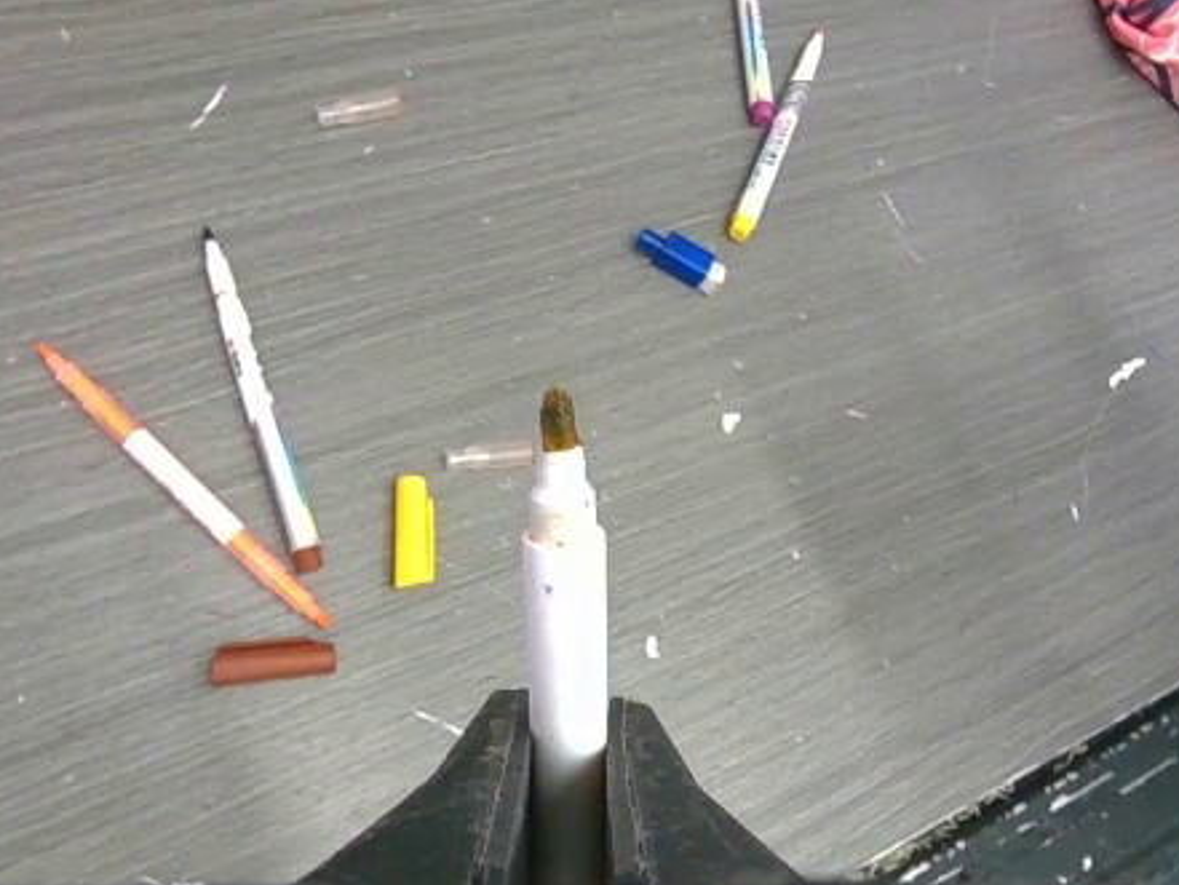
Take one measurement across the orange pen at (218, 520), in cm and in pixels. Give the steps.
Actual size ≈ 13.7 cm
Opposite edges: (40, 347), (327, 627)
Apparent size = √((327 − 40)² + (627 − 347)²) = 401 px
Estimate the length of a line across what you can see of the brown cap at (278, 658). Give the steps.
Actual size ≈ 4.0 cm
Opposite edges: (213, 666), (335, 652)
Apparent size = √((335 − 213)² + (666 − 652)²) = 123 px
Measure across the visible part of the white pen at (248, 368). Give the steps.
Actual size ≈ 13.3 cm
Opposite edges: (205, 231), (312, 571)
Apparent size = √((312 − 205)² + (571 − 231)²) = 356 px
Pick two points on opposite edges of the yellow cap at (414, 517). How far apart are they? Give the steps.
Actual size ≈ 4.0 cm
Opposite edges: (414, 477), (414, 584)
Apparent size = 584 − 477 = 107 px
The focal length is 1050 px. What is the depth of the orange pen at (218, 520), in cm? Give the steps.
Depth = focal length × actual size / apparent size = 1050 × 13.7 / 401 = 35.9 cm
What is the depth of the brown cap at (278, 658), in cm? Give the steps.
Depth = focal length × actual size / apparent size = 1050 × 4.0 / 123 = 34.1 cm
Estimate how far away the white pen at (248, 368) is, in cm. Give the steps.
Depth = focal length × actual size / apparent size = 1050 × 13.3 / 356 = 39.2 cm
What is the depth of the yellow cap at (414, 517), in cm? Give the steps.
Depth = focal length × actual size / apparent size = 1050 × 4.0 / 107 = 39.3 cm
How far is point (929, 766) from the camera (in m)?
0.445
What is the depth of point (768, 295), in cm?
46.8
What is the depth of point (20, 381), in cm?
35.6
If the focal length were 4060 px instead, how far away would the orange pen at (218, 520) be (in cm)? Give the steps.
Depth = focal length × actual size / apparent size = 4060 × 13.7 / 401 = 138.7 cm
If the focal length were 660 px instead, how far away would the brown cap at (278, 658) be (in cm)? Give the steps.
Depth = focal length × actual size / apparent size = 660 × 4.0 / 123 = 21.5 cm
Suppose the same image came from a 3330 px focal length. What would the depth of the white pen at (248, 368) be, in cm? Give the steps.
Depth = focal length × actual size / apparent size = 3330 × 13.3 / 356 = 124.4 cm
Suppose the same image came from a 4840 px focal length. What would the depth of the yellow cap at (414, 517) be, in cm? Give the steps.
Depth = focal length × actual size / apparent size = 4840 × 4.0 / 107 = 180.9 cm
